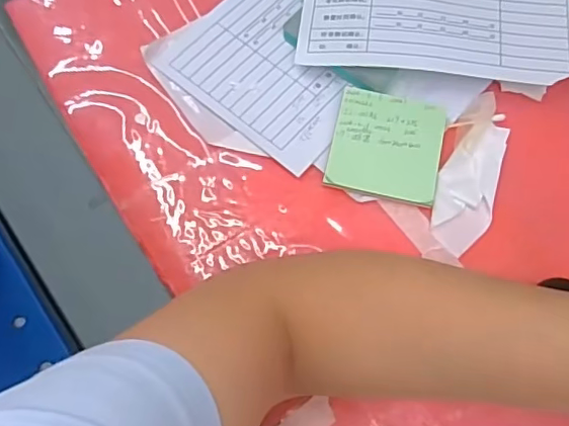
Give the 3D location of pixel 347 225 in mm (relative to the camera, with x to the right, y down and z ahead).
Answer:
(44, 8, 384)

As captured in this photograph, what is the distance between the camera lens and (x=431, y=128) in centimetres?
39.4

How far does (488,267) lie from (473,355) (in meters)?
0.117

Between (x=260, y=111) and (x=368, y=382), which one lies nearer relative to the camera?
(x=368, y=382)

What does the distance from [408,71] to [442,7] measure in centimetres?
5.4

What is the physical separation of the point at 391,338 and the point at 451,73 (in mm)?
219

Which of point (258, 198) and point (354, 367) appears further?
point (258, 198)

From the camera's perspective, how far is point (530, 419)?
334 millimetres

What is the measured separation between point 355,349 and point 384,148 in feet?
0.529

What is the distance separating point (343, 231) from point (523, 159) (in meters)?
0.142

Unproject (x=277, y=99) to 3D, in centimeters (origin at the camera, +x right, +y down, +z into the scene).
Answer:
(-0.3, -8.4, 41.8)

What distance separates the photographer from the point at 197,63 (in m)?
0.432

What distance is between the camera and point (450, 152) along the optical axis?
1.305 ft

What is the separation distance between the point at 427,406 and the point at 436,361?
0.086 m

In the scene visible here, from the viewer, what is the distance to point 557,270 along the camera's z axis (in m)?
0.364

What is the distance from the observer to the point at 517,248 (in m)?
0.374

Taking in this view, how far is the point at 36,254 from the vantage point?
1.444m

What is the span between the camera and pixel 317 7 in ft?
1.399

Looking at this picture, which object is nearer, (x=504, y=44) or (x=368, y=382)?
(x=368, y=382)

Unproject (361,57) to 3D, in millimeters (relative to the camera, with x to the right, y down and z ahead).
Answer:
(58, -114, 407)

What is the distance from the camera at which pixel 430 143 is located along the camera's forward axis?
1.284 ft
